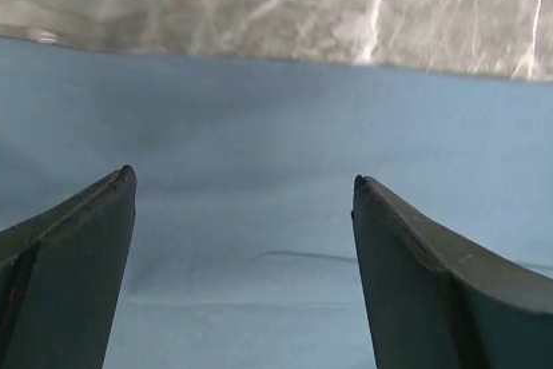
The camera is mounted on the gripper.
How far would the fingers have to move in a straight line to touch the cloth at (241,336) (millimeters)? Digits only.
150
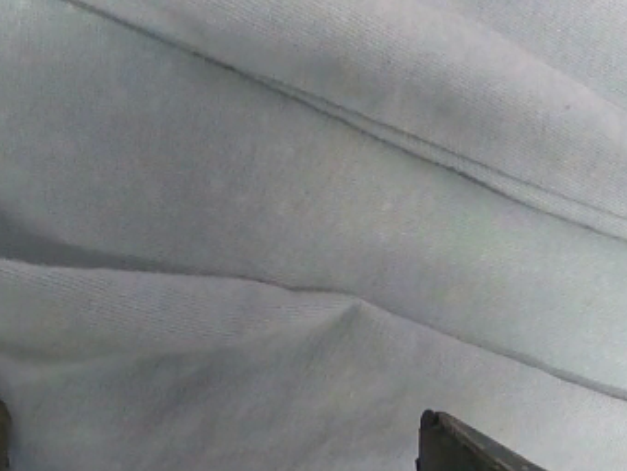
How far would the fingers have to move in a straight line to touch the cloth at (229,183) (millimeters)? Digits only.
50
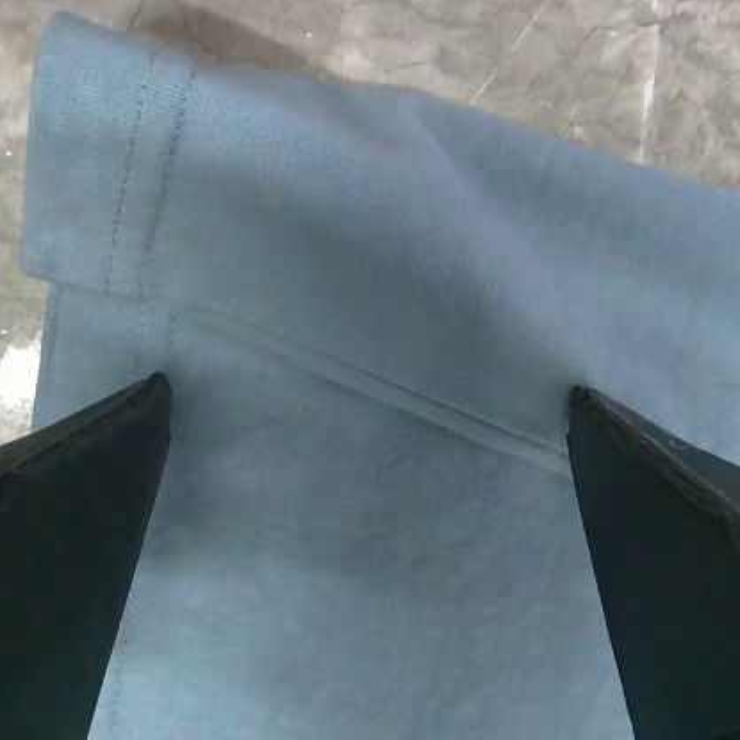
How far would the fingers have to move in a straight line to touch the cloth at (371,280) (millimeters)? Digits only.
25
